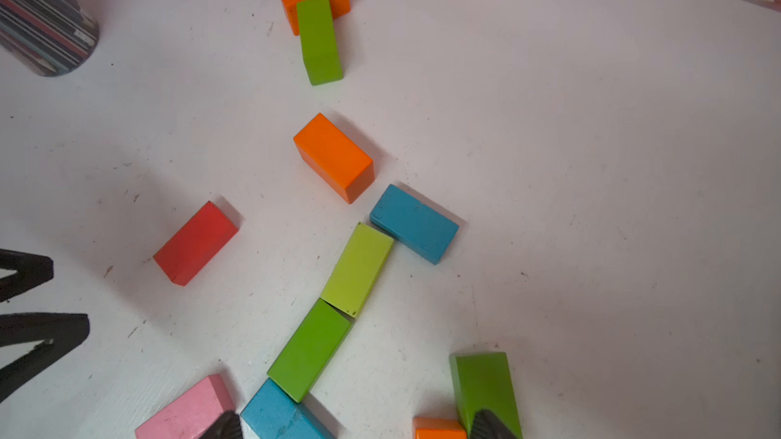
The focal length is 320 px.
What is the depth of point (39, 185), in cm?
29.6
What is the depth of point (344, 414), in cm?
21.8
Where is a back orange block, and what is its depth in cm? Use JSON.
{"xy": [440, 437], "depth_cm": 18.2}
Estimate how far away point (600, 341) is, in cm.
21.3
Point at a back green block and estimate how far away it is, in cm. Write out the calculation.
Location: (313, 10)
Edges: (301, 43), (335, 37)
Size in the image = √((335 − 301)² + (43 − 37)²) = 35 px
True size ≈ 2.9 cm
Depth = focal length × true size ÷ size in the image = 320 × 2.9 ÷ 35 = 26.5 cm
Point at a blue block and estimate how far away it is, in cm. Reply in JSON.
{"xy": [281, 421], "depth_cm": 20.8}
